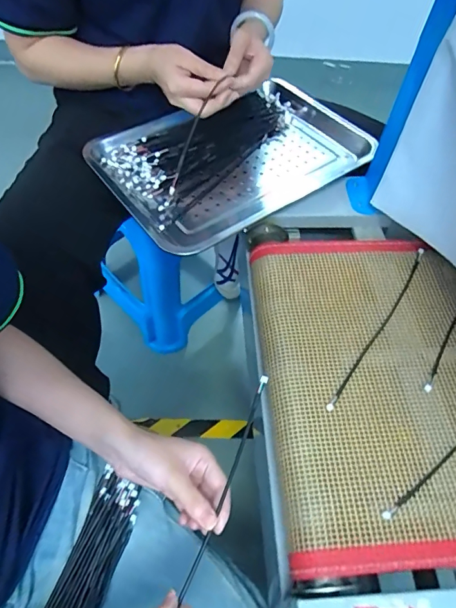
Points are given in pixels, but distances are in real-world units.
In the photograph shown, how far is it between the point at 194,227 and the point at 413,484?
0.407 meters

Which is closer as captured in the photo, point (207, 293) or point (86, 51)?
point (86, 51)

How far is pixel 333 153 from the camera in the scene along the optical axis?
0.678 meters

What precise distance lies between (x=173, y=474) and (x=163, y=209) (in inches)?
14.53

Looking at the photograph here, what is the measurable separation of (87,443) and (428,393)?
368 mm

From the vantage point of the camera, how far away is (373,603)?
0.355m

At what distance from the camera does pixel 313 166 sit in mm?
669

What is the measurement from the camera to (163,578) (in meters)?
0.450

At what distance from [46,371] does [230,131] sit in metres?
0.491

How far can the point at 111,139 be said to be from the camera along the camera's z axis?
667 millimetres

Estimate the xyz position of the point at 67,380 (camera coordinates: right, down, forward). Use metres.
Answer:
(-0.158, 0.075, 0.416)

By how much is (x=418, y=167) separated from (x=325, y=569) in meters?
0.469

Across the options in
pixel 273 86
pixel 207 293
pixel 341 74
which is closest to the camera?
pixel 273 86

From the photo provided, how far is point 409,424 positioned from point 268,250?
0.279 m

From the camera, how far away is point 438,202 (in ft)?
1.686

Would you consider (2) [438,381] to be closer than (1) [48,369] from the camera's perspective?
No

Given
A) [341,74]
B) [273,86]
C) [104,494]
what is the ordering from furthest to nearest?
1. [341,74]
2. [273,86]
3. [104,494]

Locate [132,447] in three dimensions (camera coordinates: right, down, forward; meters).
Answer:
(-0.086, 0.129, 0.379)

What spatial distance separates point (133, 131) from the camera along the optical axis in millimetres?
677

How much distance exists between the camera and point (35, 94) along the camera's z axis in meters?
2.048

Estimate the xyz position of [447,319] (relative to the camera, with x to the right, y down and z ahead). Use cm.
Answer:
(27.8, 2.0, 53.5)

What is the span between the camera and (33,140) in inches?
85.80

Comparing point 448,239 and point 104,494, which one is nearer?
point 104,494
